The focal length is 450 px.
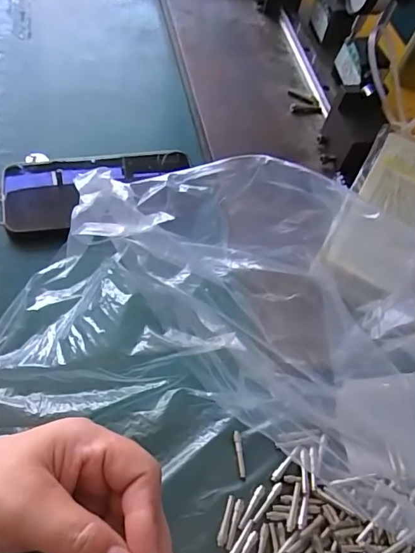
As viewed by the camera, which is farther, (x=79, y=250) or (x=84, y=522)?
(x=79, y=250)

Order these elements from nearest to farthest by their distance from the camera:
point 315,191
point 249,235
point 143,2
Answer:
point 315,191 → point 249,235 → point 143,2

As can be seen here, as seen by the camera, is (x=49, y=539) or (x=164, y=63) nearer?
(x=49, y=539)

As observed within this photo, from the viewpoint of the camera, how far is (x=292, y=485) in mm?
279

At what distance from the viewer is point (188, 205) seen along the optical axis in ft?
0.83

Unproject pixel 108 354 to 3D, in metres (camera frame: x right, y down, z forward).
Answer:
(-0.059, 0.048, 0.259)

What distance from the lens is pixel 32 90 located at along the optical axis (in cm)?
46.3

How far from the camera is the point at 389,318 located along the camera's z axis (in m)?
0.28

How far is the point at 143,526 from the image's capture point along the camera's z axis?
198 millimetres

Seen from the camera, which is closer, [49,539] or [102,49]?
[49,539]

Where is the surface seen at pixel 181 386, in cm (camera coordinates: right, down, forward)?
(-1.9, 7.7, 30.4)

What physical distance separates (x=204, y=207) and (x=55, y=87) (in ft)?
0.99

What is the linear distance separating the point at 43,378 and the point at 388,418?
23.0 centimetres

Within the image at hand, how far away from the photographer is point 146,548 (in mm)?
195

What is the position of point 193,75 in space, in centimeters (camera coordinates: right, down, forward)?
(-1.7, -19.4, 47.6)

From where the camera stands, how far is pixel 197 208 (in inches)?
10.06

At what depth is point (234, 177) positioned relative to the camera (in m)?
0.25

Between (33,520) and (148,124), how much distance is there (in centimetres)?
37.2

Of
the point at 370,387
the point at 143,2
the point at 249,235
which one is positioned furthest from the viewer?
the point at 143,2

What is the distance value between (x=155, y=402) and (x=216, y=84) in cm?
32.5

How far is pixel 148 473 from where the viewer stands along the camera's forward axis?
20.9cm

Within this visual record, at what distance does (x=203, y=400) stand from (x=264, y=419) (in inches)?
1.72

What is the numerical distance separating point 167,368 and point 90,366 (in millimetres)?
52
